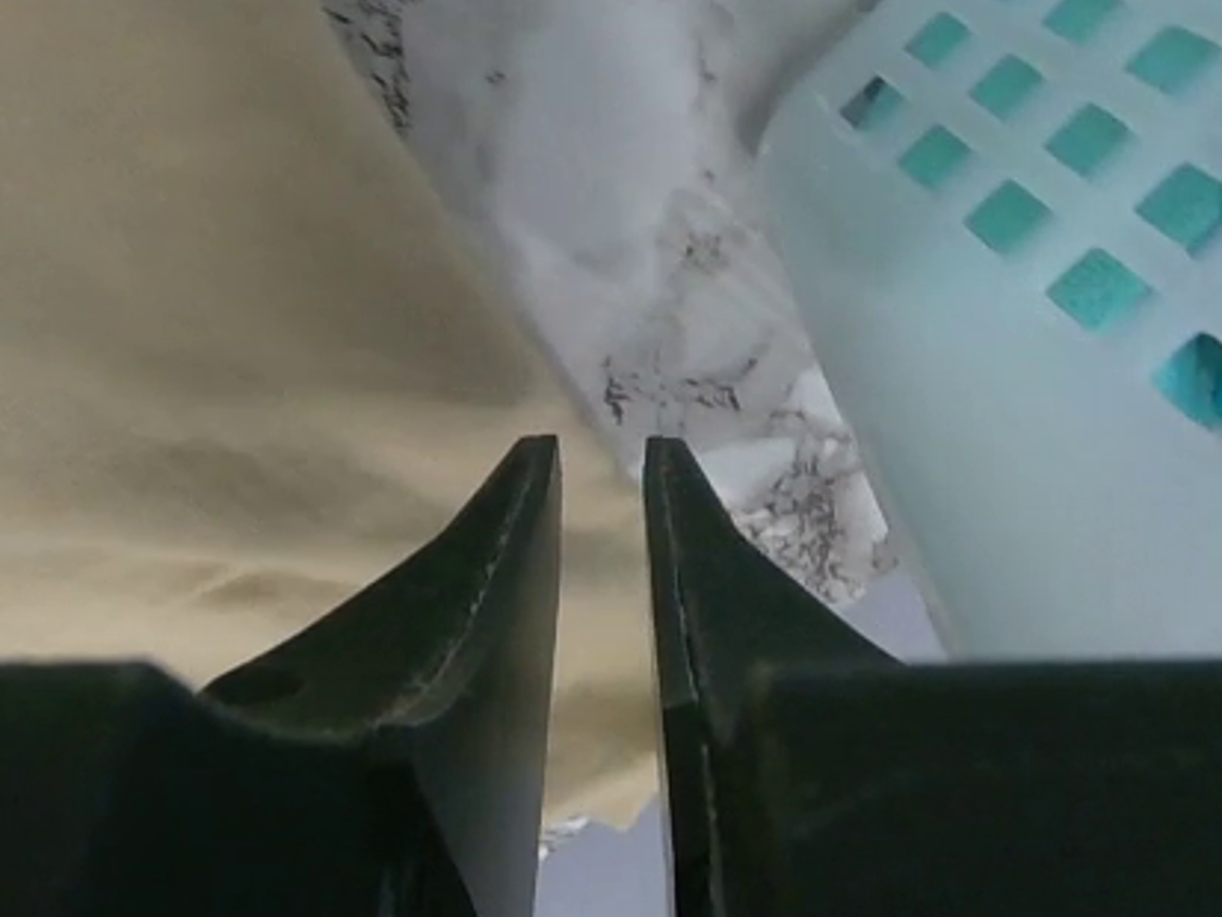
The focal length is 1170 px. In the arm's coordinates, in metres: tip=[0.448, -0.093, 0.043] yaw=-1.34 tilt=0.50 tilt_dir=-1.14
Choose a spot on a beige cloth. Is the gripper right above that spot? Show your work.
Beige cloth: pixel (102, 347)
Going straight down, the gripper lands at: (535, 357)
Gap right in the image ≈ -0.050 m
Gap up in the image ≈ 0.028 m
Image right, in the arm's axes = (cos(yaw), sin(yaw)) = (cos(-1.34), sin(-1.34)) = (0.229, -0.973)
Image up, in the arm's axes = (-sin(yaw), cos(yaw)) = (0.973, 0.229)
Move = gap right · image right + gap up · image up = -0.050 · (0.229, -0.973) + 0.028 · (0.973, 0.229) = (0.016, 0.055) m
New position = tip + move = (0.448, -0.093) + (0.016, 0.055) = (0.464, -0.038) m
Distance to move = √(0.016² + 0.055²) = 0.057 m
Lined up (within 0.02 m)? 0.057 ≥ 0.02, so no
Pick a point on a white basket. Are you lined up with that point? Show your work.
White basket: pixel (1182, 199)
Going straight down, the gripper lands at: (535, 357)
Gap right in the image ≈ 0.039 m
Gap up in the image ≈ 0.055 m
Image right, in the arm's axes = (cos(yaw), sin(yaw)) = (cos(-1.34), sin(-1.34)) = (0.229, -0.973)
Image up, in the arm's axes = (-sin(yaw), cos(yaw)) = (0.973, 0.229)
Move = gap right · image right + gap up · image up = 0.039 · (0.229, -0.973) + 0.055 · (0.973, 0.229) = (0.062, -0.025) m
New position = tip + move = (0.448, -0.093) + (0.062, -0.025) = (0.510, -0.118) m
Distance to move = √(0.062² + (-0.025)²) = 0.067 m
Lined up (within 0.02 m)? 0.067 ≥ 0.02, so no
